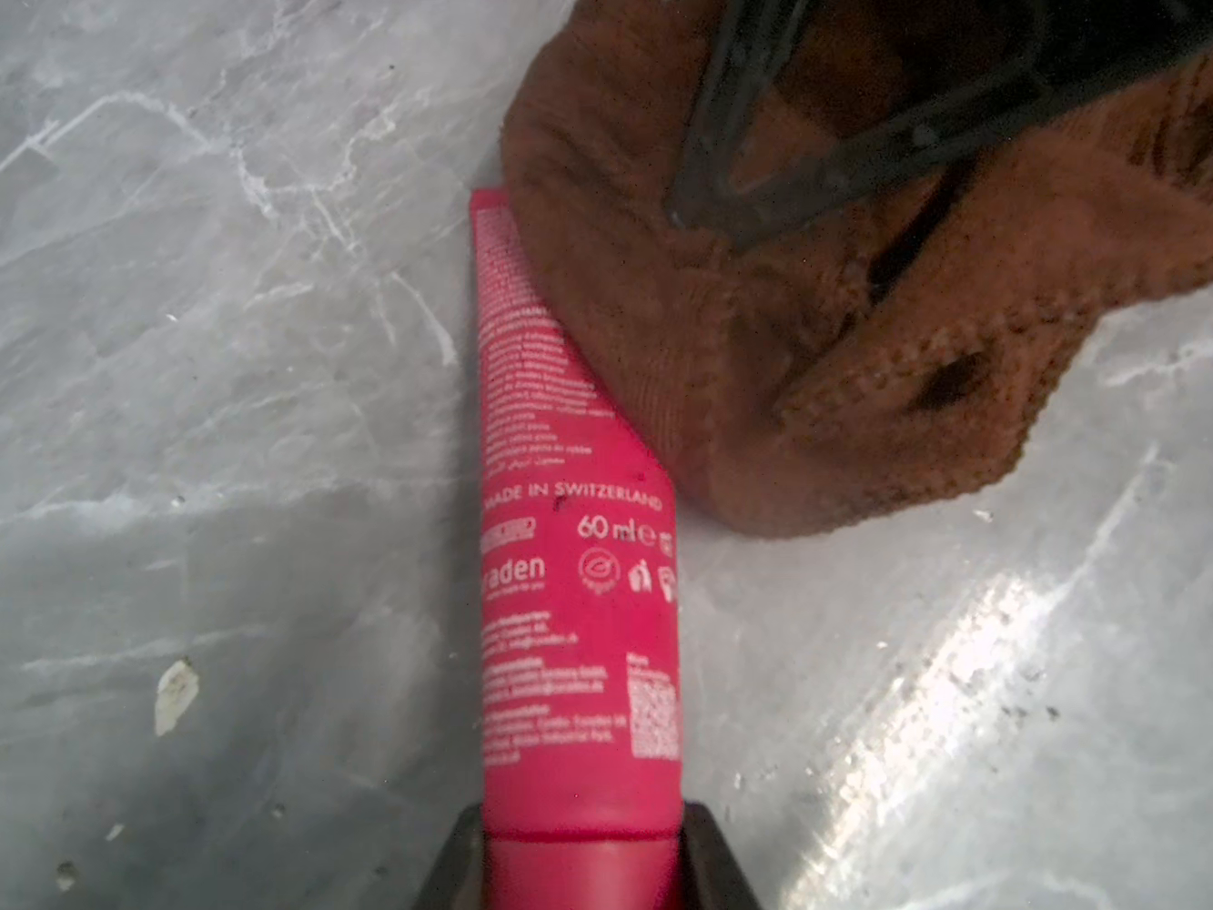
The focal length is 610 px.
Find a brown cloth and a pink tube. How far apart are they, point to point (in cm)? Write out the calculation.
Brown cloth: at (822, 408), depth ≈ 10.7 cm
Pink tube: at (580, 612), depth ≈ 9.3 cm
Offset in the image plane ≈ 5.2 cm
Depth offset = 10.7 - 9.3 = 1.4 cm
Total distance = sqrt(offset in the image plane^2 + depth offset^2) = sqrt(5.2^2 + 1.4^2) = 5.4 cm
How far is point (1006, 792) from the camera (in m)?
0.112
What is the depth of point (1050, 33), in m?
0.072
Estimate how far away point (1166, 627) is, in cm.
11.7
